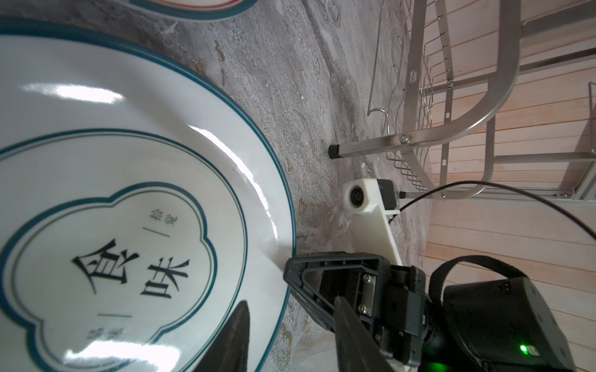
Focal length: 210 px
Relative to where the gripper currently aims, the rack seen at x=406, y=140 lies 4.0 inches to the right and 1.6 inches up.
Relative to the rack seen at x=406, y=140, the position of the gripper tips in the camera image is lower.
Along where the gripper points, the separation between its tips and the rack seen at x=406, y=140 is 4.8 inches.
